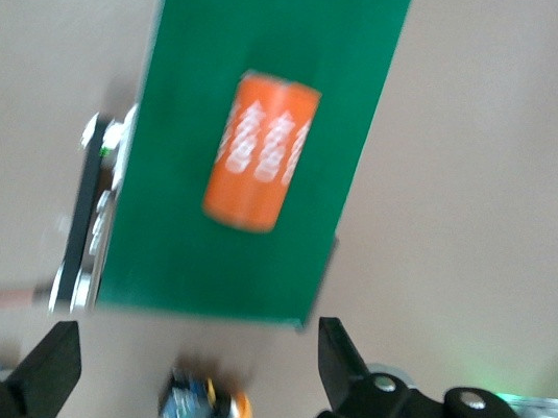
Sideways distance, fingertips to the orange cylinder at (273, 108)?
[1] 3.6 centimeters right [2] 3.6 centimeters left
1

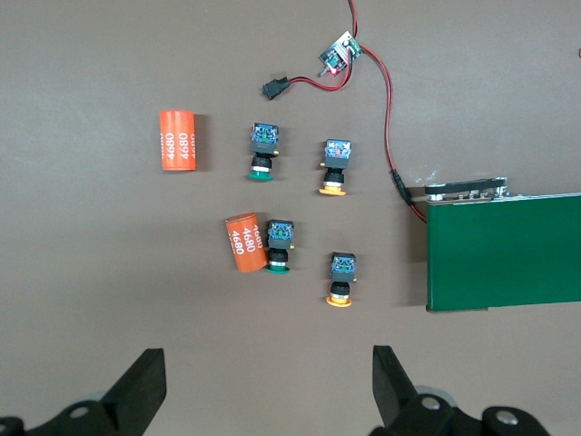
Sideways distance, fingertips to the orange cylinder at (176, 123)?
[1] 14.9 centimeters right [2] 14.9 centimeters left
2

